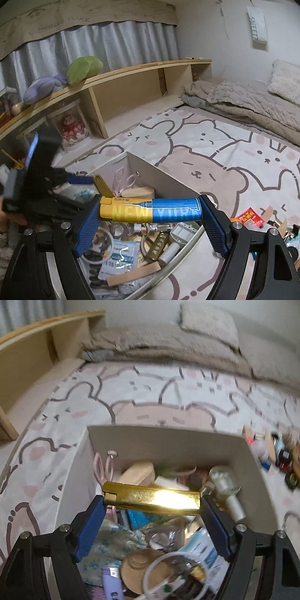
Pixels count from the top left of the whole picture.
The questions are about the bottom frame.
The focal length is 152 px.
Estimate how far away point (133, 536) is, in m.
0.180
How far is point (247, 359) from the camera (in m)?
0.654
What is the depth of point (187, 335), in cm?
60.6
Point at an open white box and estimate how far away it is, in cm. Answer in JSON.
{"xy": [168, 439], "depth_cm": 23.4}
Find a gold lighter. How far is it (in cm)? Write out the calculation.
Pixel: (153, 498)
Edge pixels: (149, 513), (152, 487)
Size in the image = sqrt((152 - 149)^2 + (513 - 487)^2) = 26 px
Real size ≈ 2.0 cm
Distance from the camera = focal length * real size / size in the image = 152 * 2.0 / 26 = 11.7 cm
